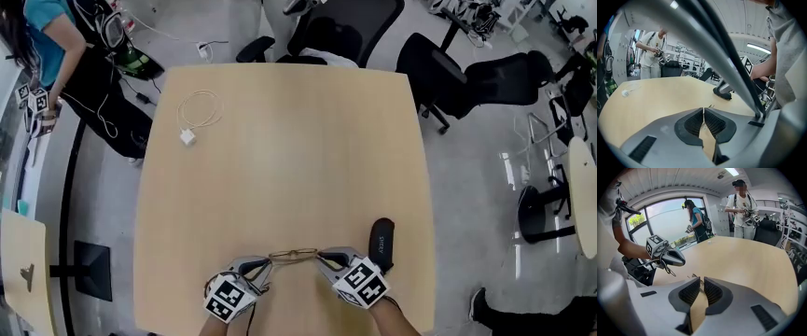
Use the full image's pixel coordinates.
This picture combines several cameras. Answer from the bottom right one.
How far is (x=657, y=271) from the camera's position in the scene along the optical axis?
35.1 cm

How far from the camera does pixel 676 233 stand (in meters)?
1.899

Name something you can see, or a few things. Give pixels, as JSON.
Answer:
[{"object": "frame wire", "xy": [693, 275]}]

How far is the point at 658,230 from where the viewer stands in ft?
4.774

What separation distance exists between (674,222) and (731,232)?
3228mm

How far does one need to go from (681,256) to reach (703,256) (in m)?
0.220

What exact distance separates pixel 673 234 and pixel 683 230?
0.482 metres

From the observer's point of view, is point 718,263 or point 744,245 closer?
point 718,263

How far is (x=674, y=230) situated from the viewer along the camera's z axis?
1.823 metres

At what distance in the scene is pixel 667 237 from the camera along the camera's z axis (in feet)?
5.756

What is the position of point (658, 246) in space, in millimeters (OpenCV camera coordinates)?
(-182, -25, 168)

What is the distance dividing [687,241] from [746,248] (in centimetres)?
230.7

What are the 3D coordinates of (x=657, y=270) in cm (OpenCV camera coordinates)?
(-43.5, 17.2, 37.0)

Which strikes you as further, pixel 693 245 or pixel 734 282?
pixel 693 245

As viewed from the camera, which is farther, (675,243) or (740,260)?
(675,243)

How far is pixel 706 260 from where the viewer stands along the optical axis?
346 mm

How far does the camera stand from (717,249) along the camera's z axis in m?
0.445

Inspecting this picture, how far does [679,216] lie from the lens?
1.721 meters
